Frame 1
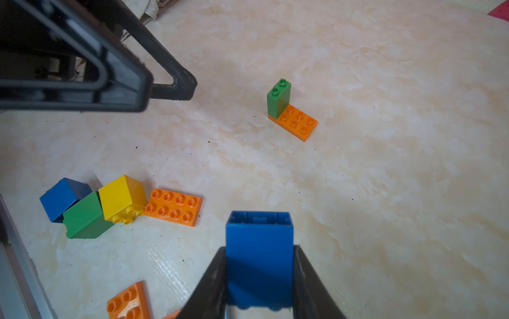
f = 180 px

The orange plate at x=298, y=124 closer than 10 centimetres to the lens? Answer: No.
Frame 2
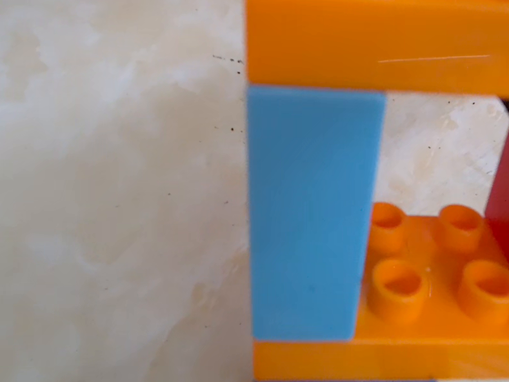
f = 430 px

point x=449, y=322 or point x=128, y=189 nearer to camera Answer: Point x=449, y=322.
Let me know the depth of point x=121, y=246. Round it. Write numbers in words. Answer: Seventeen centimetres.
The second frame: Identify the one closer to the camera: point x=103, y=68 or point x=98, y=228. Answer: Point x=98, y=228.
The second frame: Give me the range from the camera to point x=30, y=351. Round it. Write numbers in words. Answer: Sixteen centimetres.
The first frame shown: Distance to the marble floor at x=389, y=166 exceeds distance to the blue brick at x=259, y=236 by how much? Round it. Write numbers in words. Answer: Fifteen centimetres.
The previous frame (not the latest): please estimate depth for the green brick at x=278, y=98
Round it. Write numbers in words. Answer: Twenty-three centimetres.
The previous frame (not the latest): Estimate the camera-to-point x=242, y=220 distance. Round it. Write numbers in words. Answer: Nine centimetres.
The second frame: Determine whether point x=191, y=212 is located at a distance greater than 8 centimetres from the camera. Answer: Yes.
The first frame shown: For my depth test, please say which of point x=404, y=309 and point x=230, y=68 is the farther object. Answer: Point x=230, y=68.
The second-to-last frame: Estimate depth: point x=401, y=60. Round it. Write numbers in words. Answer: Twenty-nine centimetres.
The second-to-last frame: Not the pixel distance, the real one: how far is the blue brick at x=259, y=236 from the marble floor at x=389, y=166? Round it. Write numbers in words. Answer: Twenty-two centimetres.
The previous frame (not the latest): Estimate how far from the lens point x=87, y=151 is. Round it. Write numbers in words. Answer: Twenty-eight centimetres.
